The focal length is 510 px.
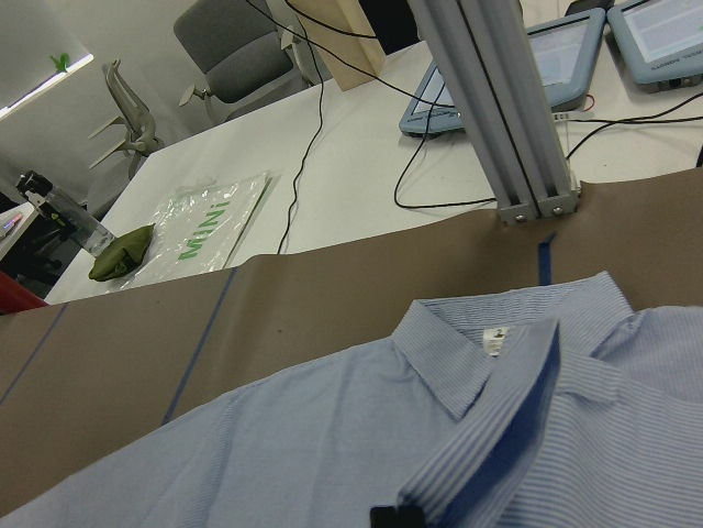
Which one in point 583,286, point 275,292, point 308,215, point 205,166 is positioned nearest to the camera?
point 583,286

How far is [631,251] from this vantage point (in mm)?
401

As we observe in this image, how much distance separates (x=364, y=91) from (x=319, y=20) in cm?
16.6

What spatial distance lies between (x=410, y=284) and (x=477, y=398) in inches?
5.75

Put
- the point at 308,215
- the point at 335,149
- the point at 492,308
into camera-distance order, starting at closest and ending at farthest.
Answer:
1. the point at 492,308
2. the point at 308,215
3. the point at 335,149

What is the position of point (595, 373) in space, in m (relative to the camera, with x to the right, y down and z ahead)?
(0.165, 0.075, 0.344)

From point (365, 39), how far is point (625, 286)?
33.22 inches

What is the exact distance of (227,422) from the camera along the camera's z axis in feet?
1.629

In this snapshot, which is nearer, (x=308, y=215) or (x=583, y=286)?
(x=583, y=286)

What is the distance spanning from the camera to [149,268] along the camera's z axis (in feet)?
3.406

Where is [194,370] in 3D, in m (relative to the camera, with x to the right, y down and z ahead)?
(-0.180, 0.123, 0.581)

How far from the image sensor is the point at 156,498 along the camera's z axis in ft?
1.571

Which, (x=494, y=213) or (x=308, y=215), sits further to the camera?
(x=308, y=215)

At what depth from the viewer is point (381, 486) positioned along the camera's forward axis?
1.237 ft

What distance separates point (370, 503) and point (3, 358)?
786 mm

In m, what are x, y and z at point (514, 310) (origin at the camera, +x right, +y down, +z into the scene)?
(0.133, 0.040, 0.417)

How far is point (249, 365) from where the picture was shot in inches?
21.26

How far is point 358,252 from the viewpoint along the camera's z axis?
1.872ft

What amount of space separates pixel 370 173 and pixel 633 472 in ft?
2.117

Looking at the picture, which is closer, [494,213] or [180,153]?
[494,213]

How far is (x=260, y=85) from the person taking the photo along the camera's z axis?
7.595 feet

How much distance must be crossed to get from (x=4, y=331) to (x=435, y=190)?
82.6 centimetres

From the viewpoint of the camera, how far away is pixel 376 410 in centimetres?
42.3
